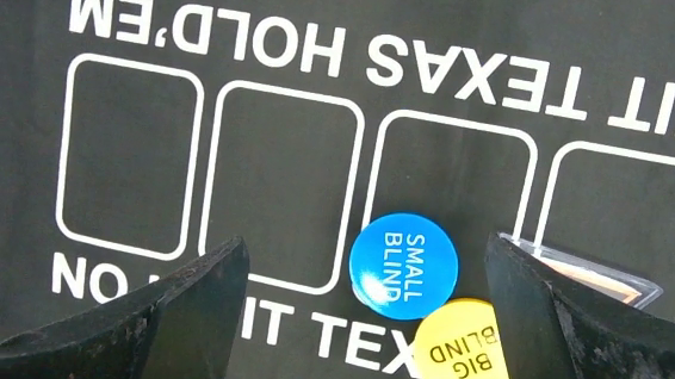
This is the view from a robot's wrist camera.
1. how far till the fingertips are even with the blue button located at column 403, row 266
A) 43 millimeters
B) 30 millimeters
B)
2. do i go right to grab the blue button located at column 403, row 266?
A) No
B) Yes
B)
